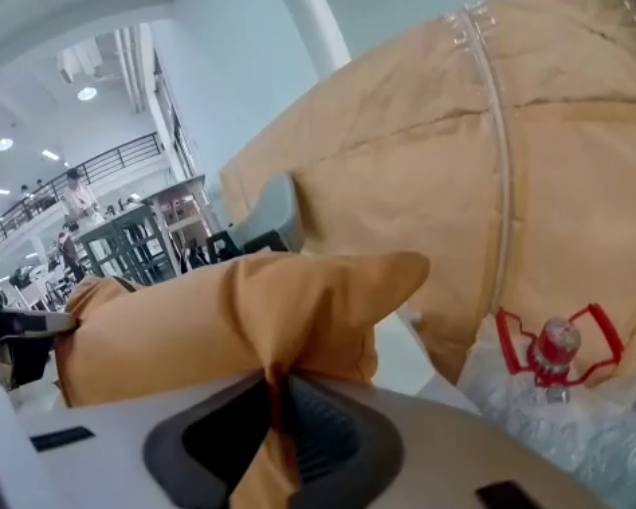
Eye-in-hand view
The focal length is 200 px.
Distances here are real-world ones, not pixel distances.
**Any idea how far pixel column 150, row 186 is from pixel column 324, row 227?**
692.0 cm.

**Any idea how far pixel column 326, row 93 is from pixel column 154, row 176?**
703.8 cm.

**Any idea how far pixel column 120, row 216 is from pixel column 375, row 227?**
212.9 cm.

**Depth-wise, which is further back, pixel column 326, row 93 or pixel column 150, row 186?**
Pixel column 150, row 186.

